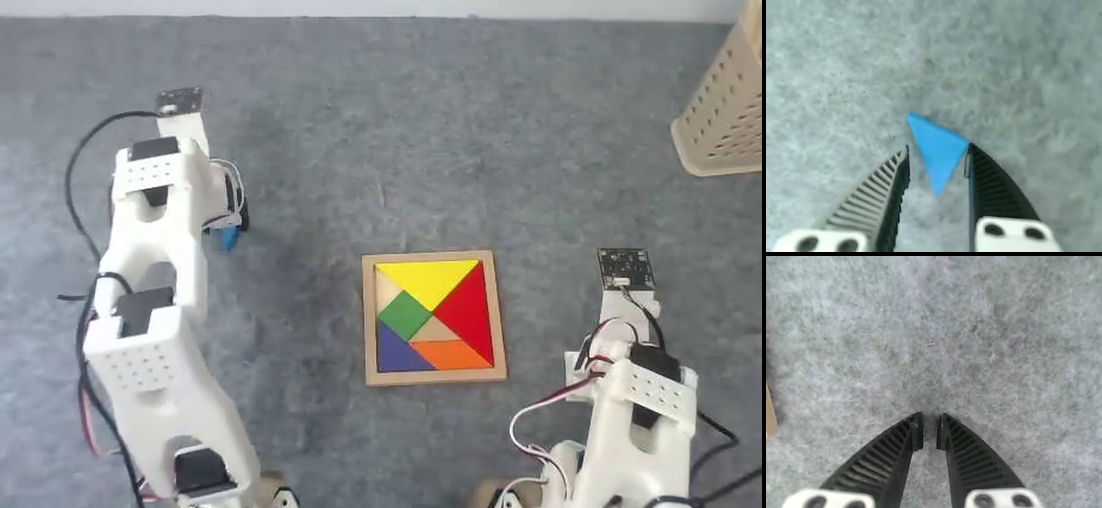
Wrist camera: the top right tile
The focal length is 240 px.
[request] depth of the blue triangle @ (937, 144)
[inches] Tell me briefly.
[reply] From the lens, the blue triangle @ (937, 144) is about 4.6 inches away.
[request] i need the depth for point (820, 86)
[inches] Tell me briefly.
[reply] Looking through the camera, point (820, 86) is about 4.3 inches away.
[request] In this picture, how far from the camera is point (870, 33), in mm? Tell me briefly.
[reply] In this image, the depth of point (870, 33) is roughly 102 millimetres.
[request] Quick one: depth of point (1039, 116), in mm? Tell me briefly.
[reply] Point (1039, 116) sits 115 millimetres from the camera.
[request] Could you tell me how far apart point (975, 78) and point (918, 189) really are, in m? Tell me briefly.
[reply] Point (918, 189) lies at a distance from point (975, 78) of about 0.065 metres.
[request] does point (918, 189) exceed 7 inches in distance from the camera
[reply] Nope
